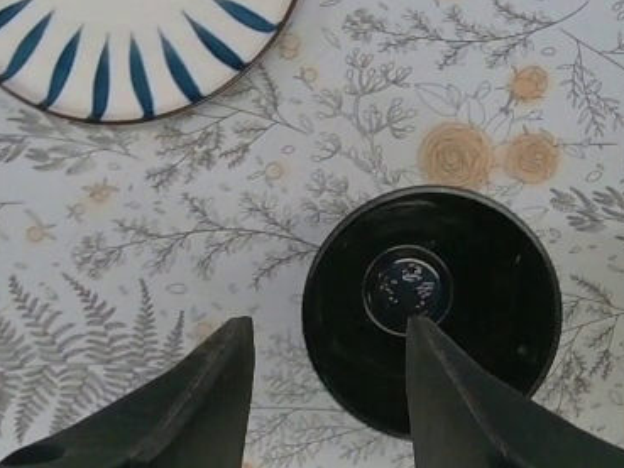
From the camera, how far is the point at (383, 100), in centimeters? Roughly 35.5 cm from the viewpoint.
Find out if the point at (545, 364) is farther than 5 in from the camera Yes.
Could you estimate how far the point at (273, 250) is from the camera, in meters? About 0.359 m.
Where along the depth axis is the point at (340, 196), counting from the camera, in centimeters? About 35.7 cm from the camera.
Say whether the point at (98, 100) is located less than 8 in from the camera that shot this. No.
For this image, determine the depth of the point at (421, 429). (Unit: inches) 4.6 in or so.
